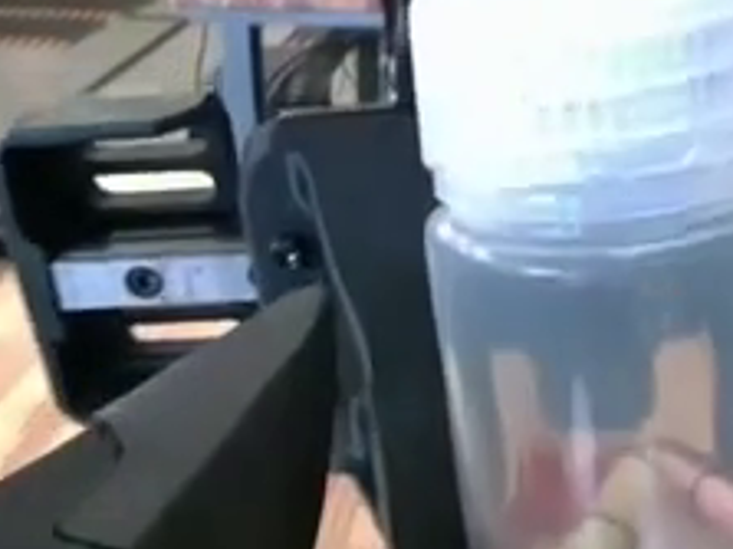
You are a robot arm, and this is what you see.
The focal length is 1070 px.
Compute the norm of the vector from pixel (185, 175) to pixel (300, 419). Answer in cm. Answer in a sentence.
Going straight from pixel (185, 175) to pixel (300, 419) covers 10.2 centimetres.
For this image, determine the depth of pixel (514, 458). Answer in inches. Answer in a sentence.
In camera coordinates, pixel (514, 458) has a depth of 3.8 inches.
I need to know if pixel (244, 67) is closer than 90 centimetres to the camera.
No
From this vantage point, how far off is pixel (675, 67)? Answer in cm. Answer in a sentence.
The camera sees pixel (675, 67) at a depth of 8.3 centimetres.
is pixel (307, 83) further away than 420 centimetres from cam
No
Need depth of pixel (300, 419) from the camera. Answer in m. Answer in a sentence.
Pixel (300, 419) sits 0.091 metres from the camera.
